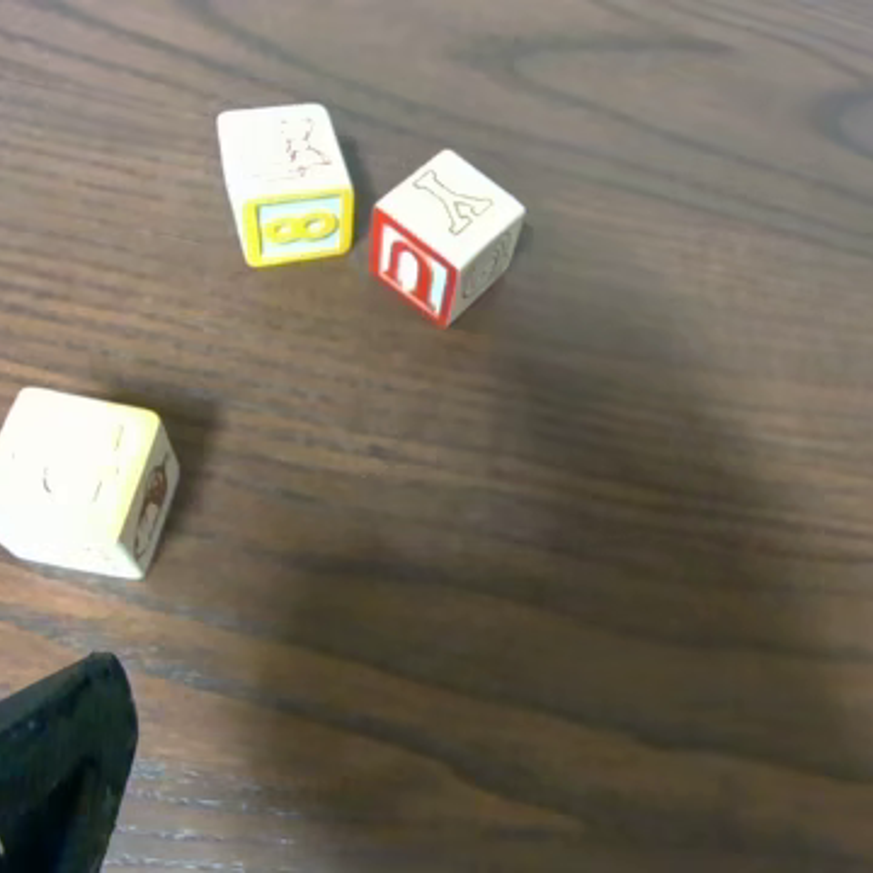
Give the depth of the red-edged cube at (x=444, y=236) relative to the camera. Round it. Its depth is about 21 cm.
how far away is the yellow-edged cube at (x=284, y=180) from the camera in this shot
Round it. Approximately 20 cm.
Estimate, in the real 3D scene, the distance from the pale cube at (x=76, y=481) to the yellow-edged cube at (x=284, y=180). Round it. Close to 9 cm.
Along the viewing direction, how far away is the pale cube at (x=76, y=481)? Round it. The depth is 16 cm.
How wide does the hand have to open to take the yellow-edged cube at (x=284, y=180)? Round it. The yellow-edged cube at (x=284, y=180): about 3 cm.
